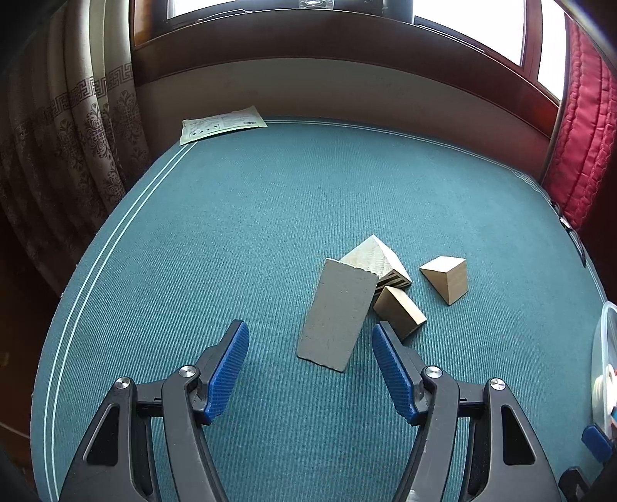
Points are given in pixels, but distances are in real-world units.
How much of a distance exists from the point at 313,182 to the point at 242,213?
8.4 centimetres

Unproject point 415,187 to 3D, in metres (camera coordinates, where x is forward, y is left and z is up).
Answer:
(0.248, -0.124, 0.085)

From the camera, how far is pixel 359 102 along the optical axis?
38.4cm

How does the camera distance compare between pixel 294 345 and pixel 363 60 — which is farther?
pixel 363 60

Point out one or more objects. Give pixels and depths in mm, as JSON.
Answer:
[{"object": "small tan wedge", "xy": [399, 311], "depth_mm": 128}, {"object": "grey wedge", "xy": [336, 315], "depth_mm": 122}, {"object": "pale striped wedge", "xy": [376, 257], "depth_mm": 145}, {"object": "paper sheet", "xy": [222, 124], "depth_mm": 335}]

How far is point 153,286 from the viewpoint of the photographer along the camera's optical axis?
15.2 centimetres

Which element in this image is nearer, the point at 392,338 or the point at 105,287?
the point at 392,338

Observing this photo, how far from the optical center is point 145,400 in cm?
5.8

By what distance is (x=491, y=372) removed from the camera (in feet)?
0.39

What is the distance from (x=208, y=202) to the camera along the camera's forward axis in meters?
0.21

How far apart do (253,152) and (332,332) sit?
25.4cm

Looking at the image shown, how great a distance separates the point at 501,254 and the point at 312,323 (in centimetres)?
21.7

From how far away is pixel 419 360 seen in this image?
0.271ft

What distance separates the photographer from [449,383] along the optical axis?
0.07 m

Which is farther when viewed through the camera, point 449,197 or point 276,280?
point 449,197

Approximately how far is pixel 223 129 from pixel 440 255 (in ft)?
1.17

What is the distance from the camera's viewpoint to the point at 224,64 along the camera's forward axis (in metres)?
0.33

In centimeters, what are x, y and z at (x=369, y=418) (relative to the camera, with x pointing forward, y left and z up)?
(10.7, -3.4, -8.7)
